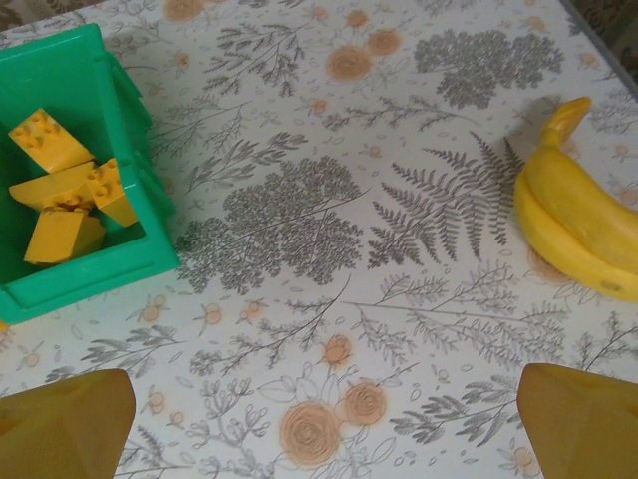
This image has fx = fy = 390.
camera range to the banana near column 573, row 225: 245 mm
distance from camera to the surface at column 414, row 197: 308 mm
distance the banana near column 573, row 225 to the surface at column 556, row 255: 28 mm
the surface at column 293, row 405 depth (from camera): 262 mm
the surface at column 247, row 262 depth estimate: 296 mm
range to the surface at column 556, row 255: 264 mm
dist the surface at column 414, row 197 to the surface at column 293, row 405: 178 mm
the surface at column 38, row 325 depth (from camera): 288 mm
